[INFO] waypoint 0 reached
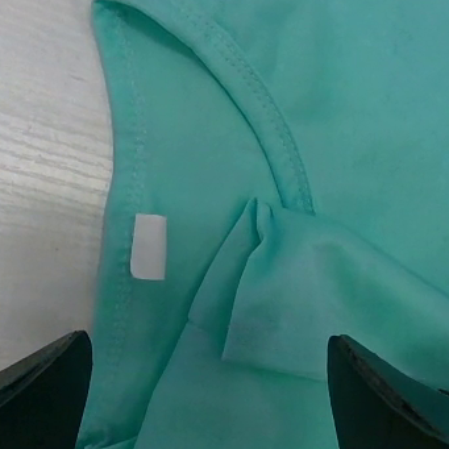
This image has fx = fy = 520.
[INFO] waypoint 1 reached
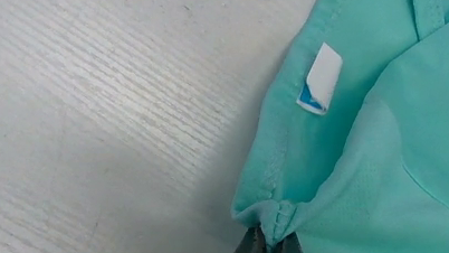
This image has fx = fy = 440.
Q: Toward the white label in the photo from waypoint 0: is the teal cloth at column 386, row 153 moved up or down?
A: Down
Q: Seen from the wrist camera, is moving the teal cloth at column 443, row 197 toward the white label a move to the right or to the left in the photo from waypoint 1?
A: Left
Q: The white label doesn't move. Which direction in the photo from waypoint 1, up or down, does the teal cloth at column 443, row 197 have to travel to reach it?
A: Up
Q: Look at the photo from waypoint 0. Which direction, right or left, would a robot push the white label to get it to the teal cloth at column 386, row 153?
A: Right
